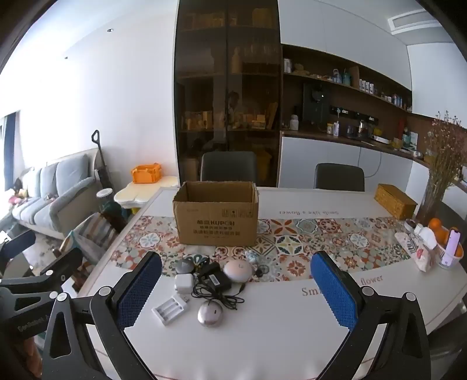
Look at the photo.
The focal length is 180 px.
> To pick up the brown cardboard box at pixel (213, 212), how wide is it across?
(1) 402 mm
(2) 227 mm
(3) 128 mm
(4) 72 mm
(2)
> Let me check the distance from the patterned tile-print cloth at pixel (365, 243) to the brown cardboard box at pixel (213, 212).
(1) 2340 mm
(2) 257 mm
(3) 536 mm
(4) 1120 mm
(3)
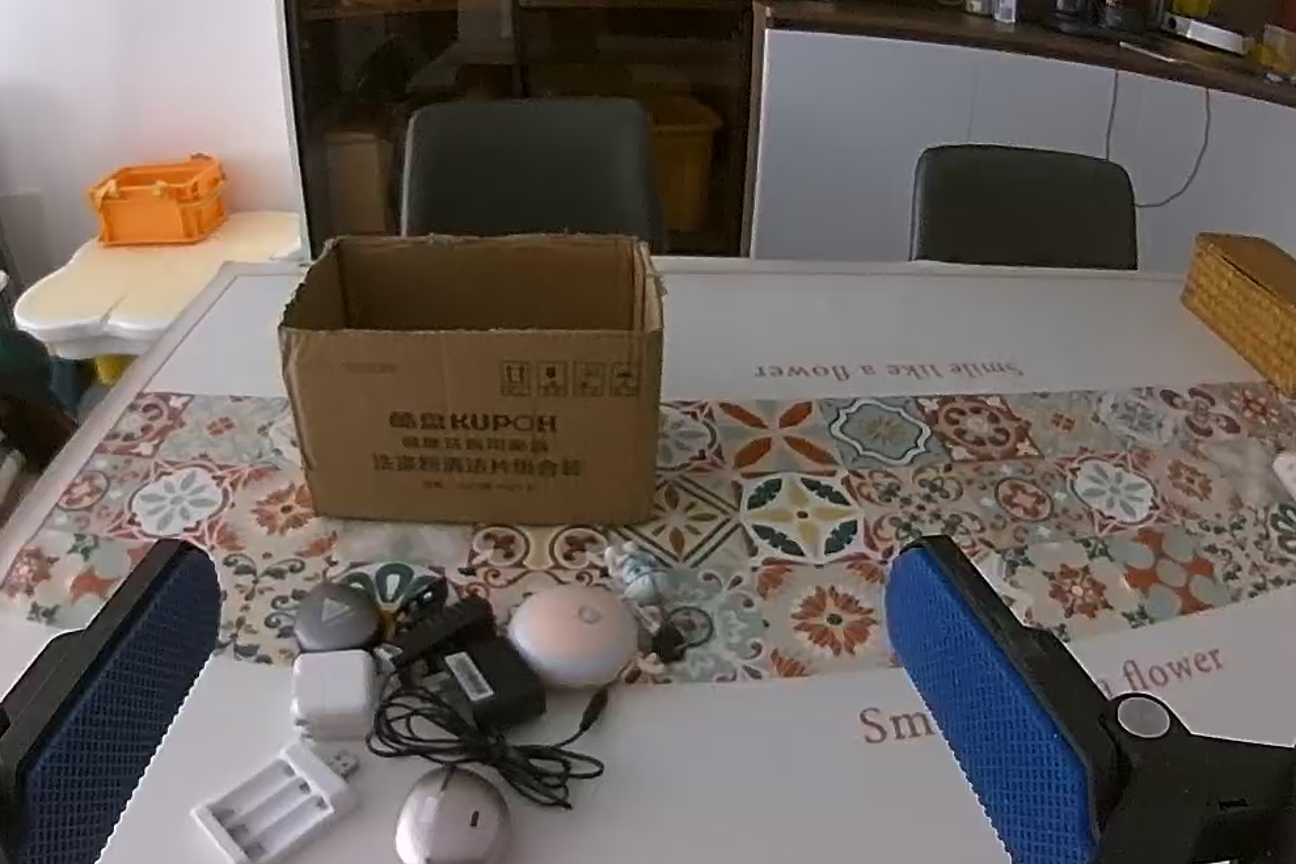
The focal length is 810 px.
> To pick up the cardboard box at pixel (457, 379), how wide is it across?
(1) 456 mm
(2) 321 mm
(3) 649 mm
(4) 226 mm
(4)
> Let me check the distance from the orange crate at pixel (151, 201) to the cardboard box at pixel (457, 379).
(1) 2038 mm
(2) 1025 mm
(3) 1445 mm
(3)
